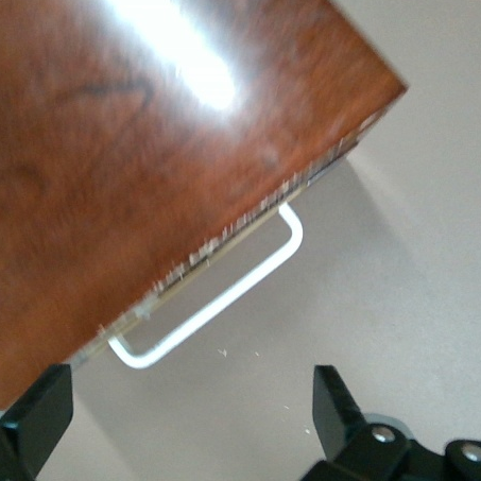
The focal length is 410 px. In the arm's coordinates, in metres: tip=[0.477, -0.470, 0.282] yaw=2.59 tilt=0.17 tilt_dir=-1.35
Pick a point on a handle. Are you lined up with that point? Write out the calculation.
Handle: pixel (224, 297)
Where the gripper would land: (241, 296)
Offset right in the picture: about -0.002 m
Offset up in the picture: about 0.018 m
Picture right, in the arm's axes = (cos(yaw), sin(yaw)) = (cos(2.59), sin(2.59)) = (-0.852, 0.524)
Picture up, in the arm's axes = (-sin(yaw), cos(yaw)) = (-0.524, -0.852)
Move = offset right * picture right + offset up * picture up = -0.002 * (-0.852, 0.524) + 0.018 * (-0.524, -0.852) = (-0.008, -0.016) m
New position = tip + move = (0.477, -0.470) + (-0.008, -0.016) = (0.469, -0.486) m
Distance to move = sqrt((-0.008)^2 + (-0.016)^2) = 0.018 m
Lined up (within 0.02 m)? 0.018 < 0.02, so yes
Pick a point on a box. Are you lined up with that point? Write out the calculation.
Box: pixel (87, 152)
Where the gripper would land: (241, 296)
Offset right in the picture: about -0.077 m
Offset up in the picture: about 0.114 m
Picture right, in the arm's axes = (cos(yaw), sin(yaw)) = (cos(2.59), sin(2.59)) = (-0.852, 0.524)
Picture up, in the arm's axes = (-sin(yaw), cos(yaw)) = (-0.524, -0.852)
Move = offset right * picture right + offset up * picture up = -0.077 * (-0.852, 0.524) + 0.114 * (-0.524, -0.852) = (0.006, -0.137) m
New position = tip + move = (0.477, -0.470) + (0.006, -0.137) = (0.483, -0.607) m
Distance to move = sqrt(0.006^2 + (-0.137)^2) = 0.137 m
Lined up (within 0.02 m)? 0.137 >= 0.02, so no
